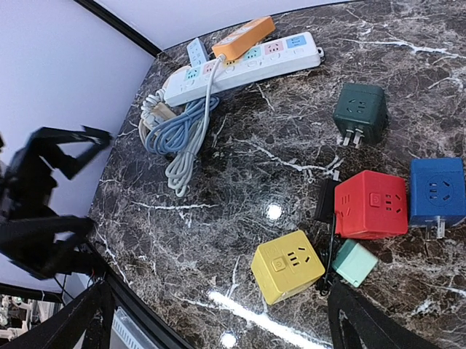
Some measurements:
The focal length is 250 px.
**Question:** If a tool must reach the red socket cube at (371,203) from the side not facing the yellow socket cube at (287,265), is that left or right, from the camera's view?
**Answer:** right

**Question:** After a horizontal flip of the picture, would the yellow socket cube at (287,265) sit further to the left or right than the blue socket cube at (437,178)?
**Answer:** right

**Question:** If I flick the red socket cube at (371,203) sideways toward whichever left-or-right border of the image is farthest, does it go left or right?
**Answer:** left

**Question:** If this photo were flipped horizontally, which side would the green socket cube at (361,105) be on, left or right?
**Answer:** left

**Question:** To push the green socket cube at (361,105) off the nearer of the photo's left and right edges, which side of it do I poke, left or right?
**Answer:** left

